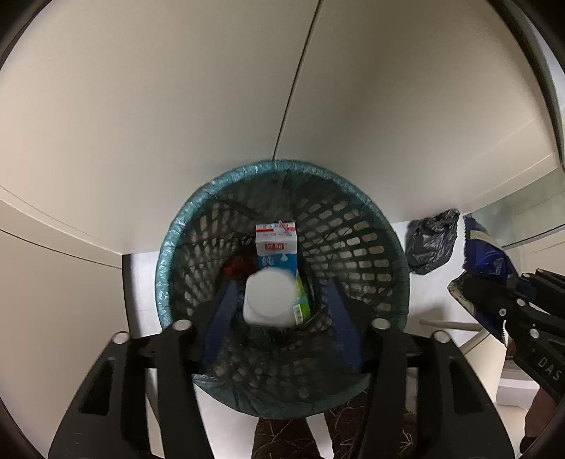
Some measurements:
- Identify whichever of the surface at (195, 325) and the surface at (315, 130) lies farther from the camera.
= surface at (315, 130)
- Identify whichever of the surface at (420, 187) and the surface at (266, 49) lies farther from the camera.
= surface at (420, 187)
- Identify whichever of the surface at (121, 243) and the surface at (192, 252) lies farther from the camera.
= surface at (121, 243)
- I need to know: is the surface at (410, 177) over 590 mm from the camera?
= No.
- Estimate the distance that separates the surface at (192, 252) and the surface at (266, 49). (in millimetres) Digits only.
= 213
